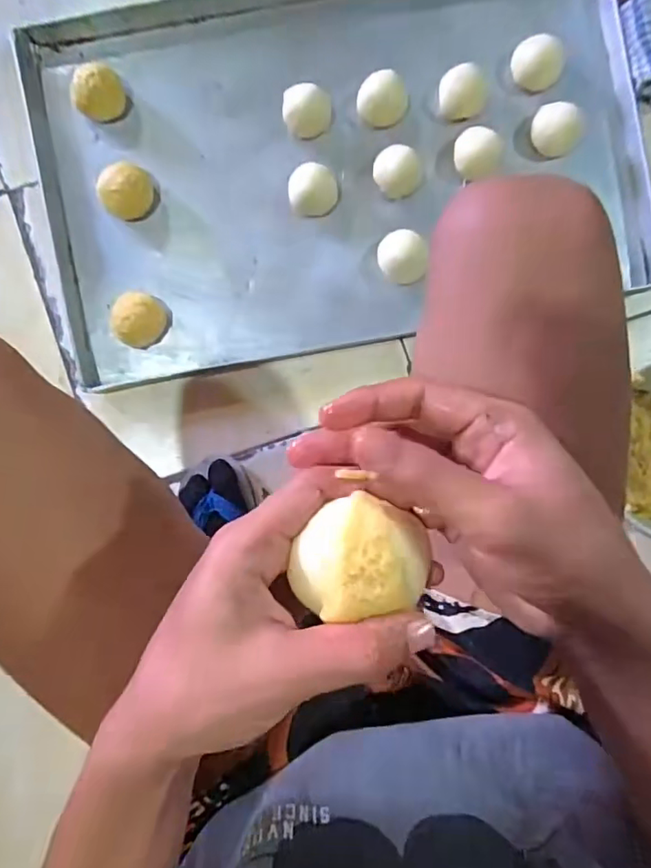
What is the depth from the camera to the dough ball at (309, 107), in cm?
66.1
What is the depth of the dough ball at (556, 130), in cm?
66.4
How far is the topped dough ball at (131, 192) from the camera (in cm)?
65.8
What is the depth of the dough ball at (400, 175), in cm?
66.0
